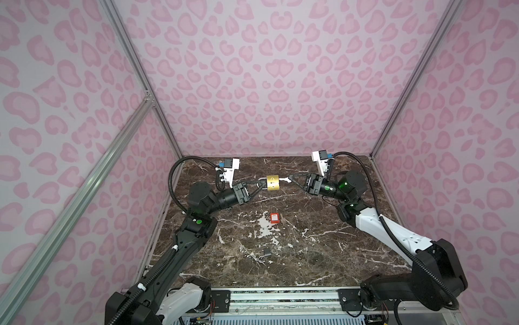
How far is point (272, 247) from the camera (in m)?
0.879
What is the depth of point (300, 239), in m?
0.902
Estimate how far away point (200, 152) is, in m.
1.256
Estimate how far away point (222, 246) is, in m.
0.887
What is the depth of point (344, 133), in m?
1.156
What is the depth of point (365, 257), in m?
0.849
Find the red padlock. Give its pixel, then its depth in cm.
(275, 217), 94.9 cm
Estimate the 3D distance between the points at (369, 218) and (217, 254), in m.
0.619
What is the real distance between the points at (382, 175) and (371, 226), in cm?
76.5
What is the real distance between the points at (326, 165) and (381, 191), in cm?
57.4
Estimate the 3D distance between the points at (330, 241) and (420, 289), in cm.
45.6
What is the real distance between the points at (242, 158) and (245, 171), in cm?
10.4
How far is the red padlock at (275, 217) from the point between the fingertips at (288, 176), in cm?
33.8
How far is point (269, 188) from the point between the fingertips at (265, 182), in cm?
2.4
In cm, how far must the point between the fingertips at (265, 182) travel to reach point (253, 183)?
3.8
